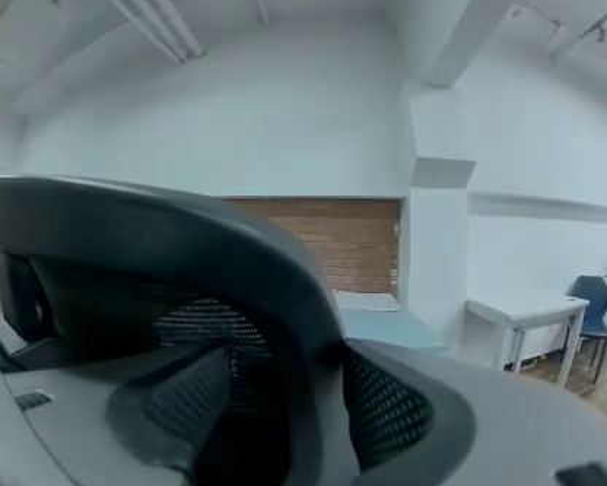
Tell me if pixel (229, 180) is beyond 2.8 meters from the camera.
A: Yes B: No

B

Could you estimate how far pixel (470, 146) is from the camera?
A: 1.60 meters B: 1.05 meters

B

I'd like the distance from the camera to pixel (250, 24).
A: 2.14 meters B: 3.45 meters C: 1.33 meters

C

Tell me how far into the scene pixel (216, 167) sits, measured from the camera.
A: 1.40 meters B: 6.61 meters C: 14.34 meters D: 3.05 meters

A

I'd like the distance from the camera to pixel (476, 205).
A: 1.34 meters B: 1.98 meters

A

